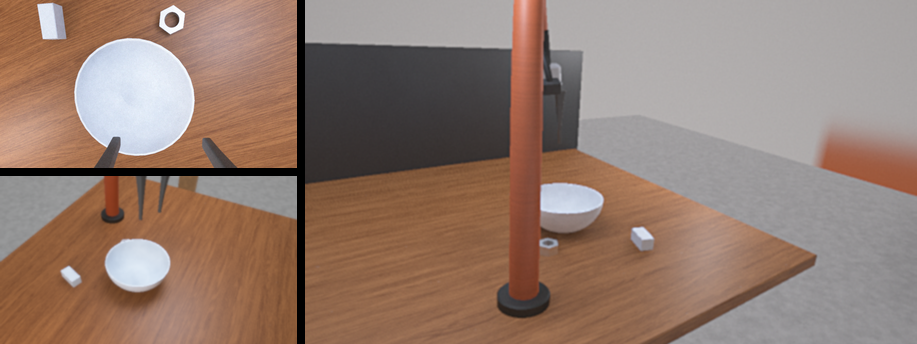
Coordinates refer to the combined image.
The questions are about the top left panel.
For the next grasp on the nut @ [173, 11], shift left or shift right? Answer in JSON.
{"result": "right"}
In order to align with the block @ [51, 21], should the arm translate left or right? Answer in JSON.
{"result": "left"}
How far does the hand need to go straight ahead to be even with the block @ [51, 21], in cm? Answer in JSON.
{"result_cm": 18.7}
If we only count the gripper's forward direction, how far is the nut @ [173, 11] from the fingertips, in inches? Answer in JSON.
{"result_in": 6.7}
